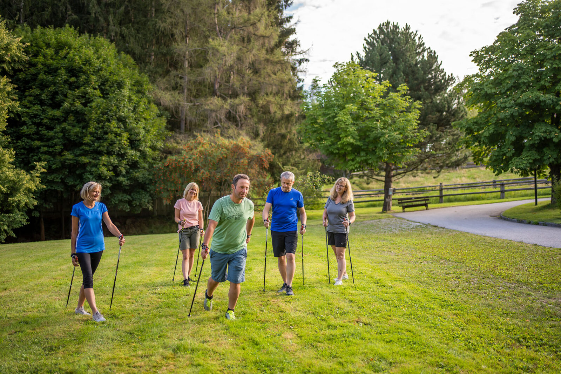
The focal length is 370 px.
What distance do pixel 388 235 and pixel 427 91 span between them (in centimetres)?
1979

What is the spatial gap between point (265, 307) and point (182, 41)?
82.6 ft

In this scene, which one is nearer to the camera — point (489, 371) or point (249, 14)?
point (489, 371)

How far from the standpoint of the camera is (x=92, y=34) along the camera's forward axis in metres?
21.2

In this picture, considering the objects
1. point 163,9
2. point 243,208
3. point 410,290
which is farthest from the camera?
point 163,9

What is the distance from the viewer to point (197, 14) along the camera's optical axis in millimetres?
25188

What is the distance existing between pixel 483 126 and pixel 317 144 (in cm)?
838

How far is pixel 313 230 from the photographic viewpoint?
629 inches

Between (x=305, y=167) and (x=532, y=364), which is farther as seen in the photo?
(x=305, y=167)

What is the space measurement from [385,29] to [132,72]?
2027cm

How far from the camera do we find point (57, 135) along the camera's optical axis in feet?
56.4

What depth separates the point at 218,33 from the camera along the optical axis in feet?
83.9

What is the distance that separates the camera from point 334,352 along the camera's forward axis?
4.11 m

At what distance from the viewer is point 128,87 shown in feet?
64.5

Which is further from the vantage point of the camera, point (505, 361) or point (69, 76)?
point (69, 76)

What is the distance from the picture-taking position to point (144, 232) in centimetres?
2194

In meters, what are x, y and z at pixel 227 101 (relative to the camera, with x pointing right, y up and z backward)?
(-3.67, 5.90, -25.27)

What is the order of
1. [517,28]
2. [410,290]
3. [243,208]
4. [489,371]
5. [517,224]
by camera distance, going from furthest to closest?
[517,28], [517,224], [410,290], [243,208], [489,371]

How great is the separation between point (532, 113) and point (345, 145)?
28.0 ft

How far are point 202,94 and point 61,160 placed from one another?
11651 millimetres

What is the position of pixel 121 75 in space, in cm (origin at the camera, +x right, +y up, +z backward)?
(-843, 591, -1948)

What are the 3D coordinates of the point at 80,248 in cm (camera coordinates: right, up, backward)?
(-273, -84, -502)

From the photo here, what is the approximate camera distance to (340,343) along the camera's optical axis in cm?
432
